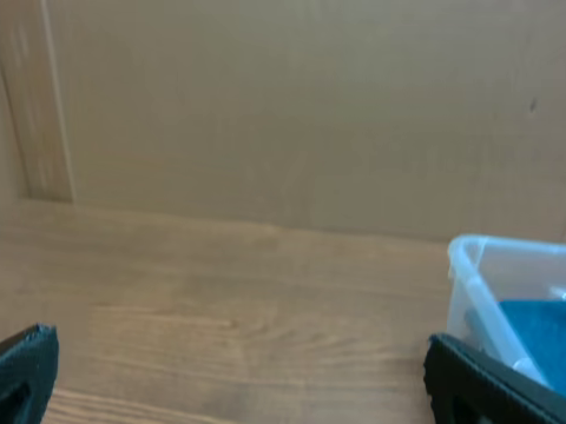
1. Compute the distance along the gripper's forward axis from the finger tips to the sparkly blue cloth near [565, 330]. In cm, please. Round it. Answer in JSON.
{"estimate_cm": 13}
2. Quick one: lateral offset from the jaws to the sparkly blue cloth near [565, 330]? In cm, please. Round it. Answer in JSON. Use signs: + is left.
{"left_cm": -23}
